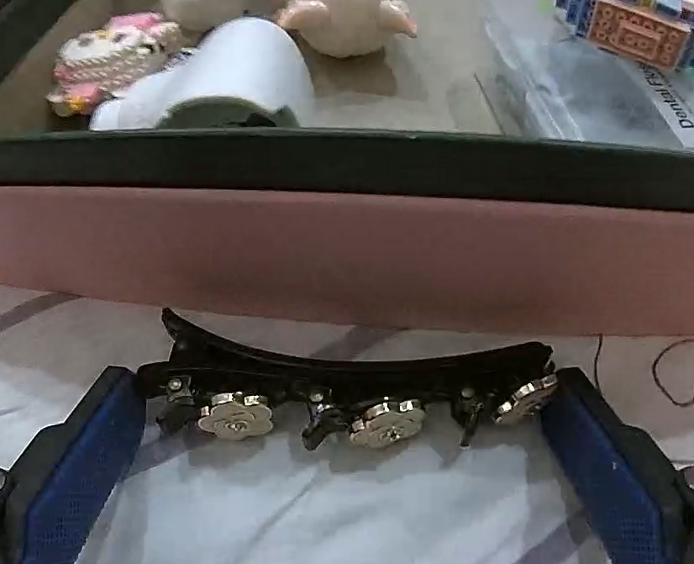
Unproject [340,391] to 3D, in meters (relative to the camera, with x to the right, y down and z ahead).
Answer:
(-0.001, 0.023, 0.109)

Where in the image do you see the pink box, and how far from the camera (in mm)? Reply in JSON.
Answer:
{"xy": [401, 262], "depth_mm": 101}

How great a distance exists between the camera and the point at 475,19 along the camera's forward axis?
197mm

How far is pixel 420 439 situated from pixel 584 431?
0.036 m

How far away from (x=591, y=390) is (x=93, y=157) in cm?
11.0

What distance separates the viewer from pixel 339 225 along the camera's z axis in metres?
0.094

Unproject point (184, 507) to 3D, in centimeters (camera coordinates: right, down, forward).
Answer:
(-3.5, 5.1, 10.4)

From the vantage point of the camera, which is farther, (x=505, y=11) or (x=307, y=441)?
(x=505, y=11)

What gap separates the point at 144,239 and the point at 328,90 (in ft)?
0.316

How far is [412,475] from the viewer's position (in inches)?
4.18

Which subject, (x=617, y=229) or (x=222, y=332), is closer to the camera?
(x=617, y=229)

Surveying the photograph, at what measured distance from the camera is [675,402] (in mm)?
108

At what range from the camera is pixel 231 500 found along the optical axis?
0.104 m

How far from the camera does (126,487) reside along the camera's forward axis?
10.6 cm

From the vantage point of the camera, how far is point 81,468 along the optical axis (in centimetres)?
8.2

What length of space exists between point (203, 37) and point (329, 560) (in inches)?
7.33

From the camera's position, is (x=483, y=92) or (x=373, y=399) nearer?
(x=373, y=399)

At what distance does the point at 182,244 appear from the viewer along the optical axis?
10.5 centimetres
